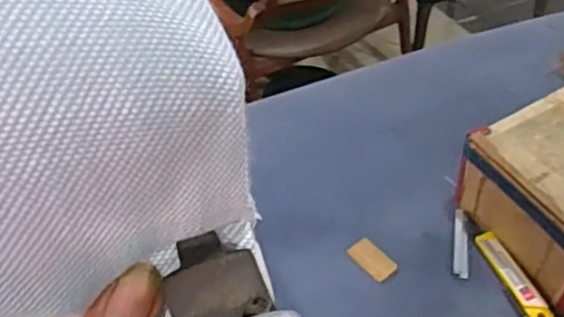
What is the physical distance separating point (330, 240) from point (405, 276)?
0.368 ft

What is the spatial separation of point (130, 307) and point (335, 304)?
2.029 ft

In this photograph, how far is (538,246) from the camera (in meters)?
0.772

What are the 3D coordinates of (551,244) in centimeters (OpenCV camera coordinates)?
(31.0, 9.8, 74.6)

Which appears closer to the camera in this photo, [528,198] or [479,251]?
[528,198]

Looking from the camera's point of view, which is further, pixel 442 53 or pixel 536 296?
pixel 442 53

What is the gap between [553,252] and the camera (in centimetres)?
74.9

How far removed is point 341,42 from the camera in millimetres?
1762

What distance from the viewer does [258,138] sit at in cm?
98.2

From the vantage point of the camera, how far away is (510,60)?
1.161 m

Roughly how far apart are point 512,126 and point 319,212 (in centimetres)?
28.1

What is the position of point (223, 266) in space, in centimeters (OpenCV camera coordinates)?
(-1.8, 3.4, 21.2)

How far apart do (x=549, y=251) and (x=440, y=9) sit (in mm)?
1984

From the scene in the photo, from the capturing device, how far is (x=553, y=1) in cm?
201.6

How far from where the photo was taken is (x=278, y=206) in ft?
3.012

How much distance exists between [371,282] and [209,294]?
642 mm

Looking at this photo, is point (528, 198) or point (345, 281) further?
point (345, 281)

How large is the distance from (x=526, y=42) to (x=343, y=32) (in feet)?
2.065

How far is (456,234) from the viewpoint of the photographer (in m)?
0.861

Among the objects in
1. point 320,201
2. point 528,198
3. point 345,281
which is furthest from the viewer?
point 320,201

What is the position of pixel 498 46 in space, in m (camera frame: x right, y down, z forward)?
(0.405, -0.210, 1.206)

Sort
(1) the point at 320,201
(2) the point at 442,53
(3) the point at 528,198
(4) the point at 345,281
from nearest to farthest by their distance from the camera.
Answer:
(3) the point at 528,198 → (4) the point at 345,281 → (1) the point at 320,201 → (2) the point at 442,53

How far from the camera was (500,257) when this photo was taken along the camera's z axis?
32.58 inches
